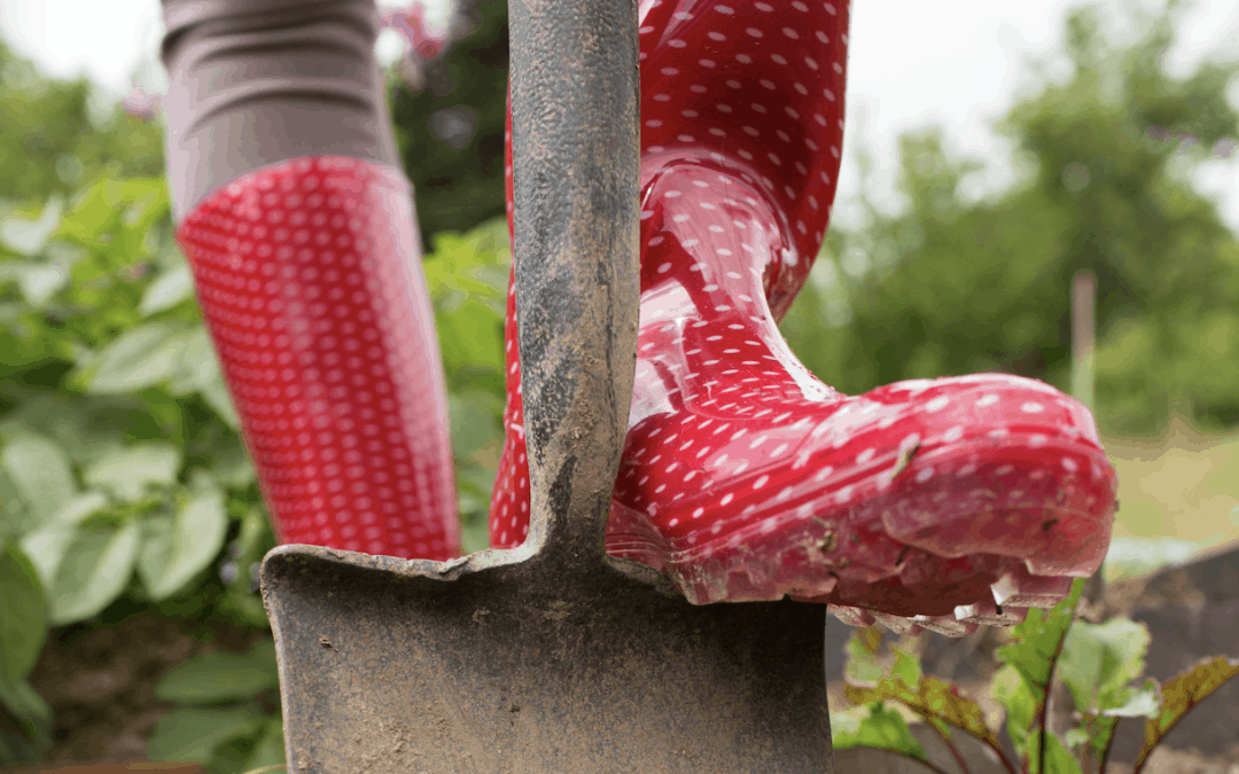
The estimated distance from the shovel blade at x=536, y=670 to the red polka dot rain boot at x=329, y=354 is 0.23 meters.
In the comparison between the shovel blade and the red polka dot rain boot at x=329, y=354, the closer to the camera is the shovel blade.
